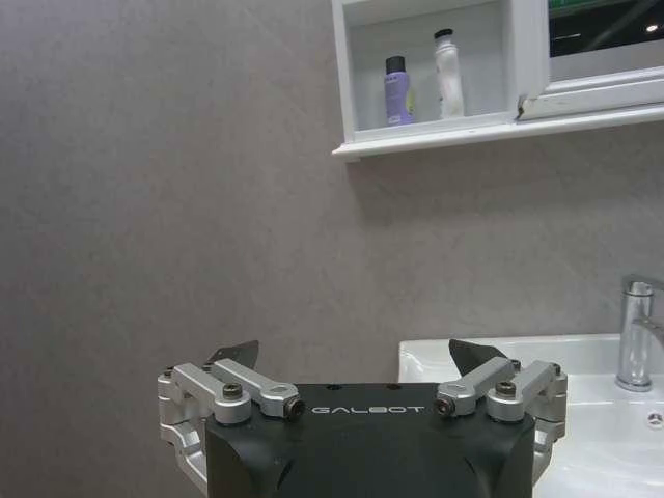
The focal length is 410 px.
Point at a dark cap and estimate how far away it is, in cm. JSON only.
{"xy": [395, 65], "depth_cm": 69.3}
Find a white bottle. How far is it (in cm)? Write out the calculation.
Pixel: (449, 74)
Edges: (443, 29), (453, 117)
Size in the image = sqrt((453 - 443)^2 + (117 - 29)^2) = 89 px
Actual size: about 14.7 cm
Depth = focal length * actual size / size in the image = 410 * 14.7 / 89 = 67.7 cm
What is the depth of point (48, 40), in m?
0.870
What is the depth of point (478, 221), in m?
0.761
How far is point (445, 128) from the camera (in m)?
0.661
